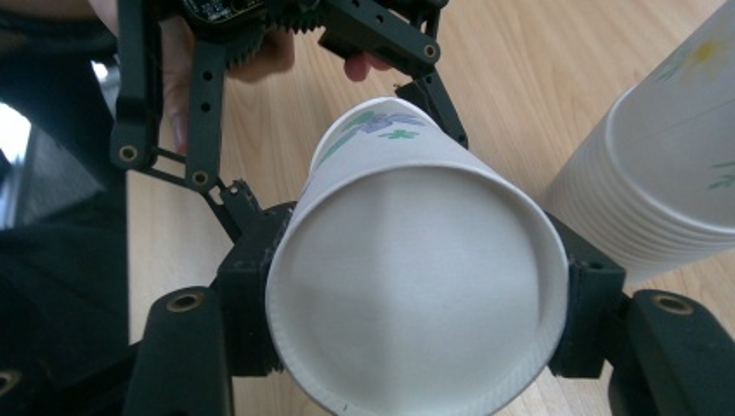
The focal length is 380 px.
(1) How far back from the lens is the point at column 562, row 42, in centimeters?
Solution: Approximately 30.0 centimeters.
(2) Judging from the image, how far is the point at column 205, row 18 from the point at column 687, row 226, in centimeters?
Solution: Approximately 17.8 centimeters.
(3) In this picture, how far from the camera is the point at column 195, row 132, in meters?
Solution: Approximately 0.127 meters.
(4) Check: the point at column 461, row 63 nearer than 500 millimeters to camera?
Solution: Yes.
